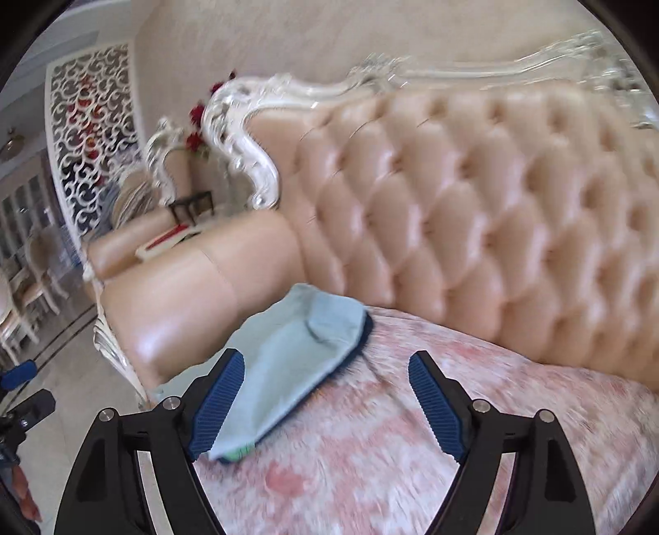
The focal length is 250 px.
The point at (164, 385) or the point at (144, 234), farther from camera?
the point at (144, 234)
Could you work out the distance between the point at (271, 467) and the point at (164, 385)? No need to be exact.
8 inches
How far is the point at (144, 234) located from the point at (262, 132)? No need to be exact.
32 inches
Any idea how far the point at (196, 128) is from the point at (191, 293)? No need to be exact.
32 inches
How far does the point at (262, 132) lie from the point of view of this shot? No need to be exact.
24 inches
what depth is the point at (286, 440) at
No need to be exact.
12 inches
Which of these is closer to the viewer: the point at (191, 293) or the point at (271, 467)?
the point at (271, 467)
